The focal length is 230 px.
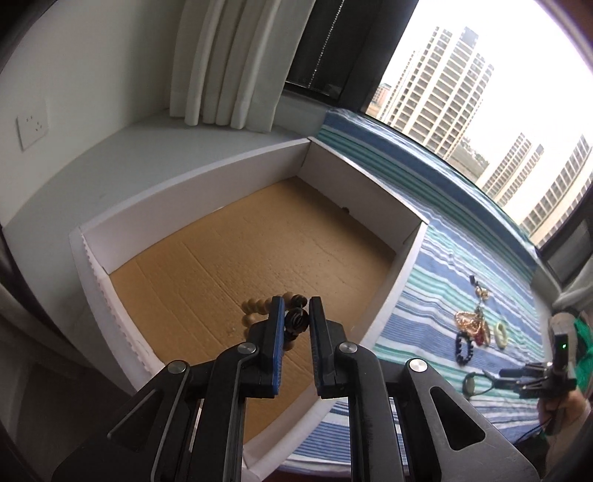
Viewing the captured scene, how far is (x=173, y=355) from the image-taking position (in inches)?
8.71

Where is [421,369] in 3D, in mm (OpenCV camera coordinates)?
(45, 44, 64)

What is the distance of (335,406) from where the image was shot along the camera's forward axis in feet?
0.778

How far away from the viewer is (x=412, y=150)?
1.951 feet

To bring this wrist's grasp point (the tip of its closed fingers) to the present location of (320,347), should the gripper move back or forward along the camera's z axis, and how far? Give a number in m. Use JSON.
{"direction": "back", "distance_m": 0.047}

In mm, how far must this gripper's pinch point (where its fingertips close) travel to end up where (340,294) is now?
218

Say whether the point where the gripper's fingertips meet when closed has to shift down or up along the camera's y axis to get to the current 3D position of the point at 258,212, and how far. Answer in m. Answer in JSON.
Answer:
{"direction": "up", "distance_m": 0.091}

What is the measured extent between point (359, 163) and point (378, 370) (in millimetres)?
685

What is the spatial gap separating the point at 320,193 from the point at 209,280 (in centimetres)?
28.3

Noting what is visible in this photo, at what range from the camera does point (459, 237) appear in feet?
1.880

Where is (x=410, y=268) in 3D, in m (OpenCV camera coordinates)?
(0.147, 0.030, 0.272)

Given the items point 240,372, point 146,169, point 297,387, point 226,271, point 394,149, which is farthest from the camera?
point 394,149

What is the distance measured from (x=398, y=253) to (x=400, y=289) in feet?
0.540

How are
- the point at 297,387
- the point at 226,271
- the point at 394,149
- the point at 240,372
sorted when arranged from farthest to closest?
the point at 394,149 → the point at 226,271 → the point at 297,387 → the point at 240,372

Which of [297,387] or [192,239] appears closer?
[297,387]

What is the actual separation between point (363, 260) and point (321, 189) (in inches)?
6.86

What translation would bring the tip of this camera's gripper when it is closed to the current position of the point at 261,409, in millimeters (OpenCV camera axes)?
(-40, 155, 85)

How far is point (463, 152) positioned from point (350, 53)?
1.804ft

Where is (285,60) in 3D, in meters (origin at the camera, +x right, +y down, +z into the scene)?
(-0.027, -0.463, 0.440)

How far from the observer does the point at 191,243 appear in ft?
1.034

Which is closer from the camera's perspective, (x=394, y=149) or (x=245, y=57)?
(x=245, y=57)

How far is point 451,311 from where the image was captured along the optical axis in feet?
1.262

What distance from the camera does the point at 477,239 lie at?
0.611m

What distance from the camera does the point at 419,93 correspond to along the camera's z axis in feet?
1.890

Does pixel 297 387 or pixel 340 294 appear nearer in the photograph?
pixel 297 387

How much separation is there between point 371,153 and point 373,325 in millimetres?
570

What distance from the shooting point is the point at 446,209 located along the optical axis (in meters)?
0.643
